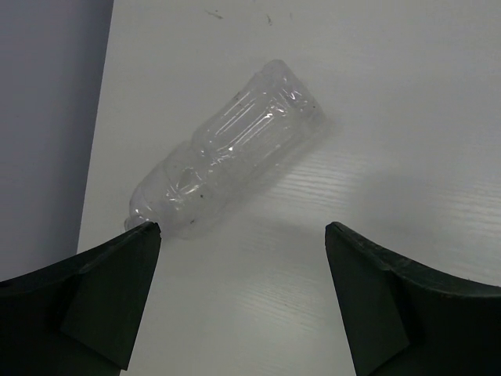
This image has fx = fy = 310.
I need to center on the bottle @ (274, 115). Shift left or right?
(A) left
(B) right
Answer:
(B)
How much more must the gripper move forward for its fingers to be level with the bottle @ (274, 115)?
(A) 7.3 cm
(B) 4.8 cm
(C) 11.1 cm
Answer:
(C)
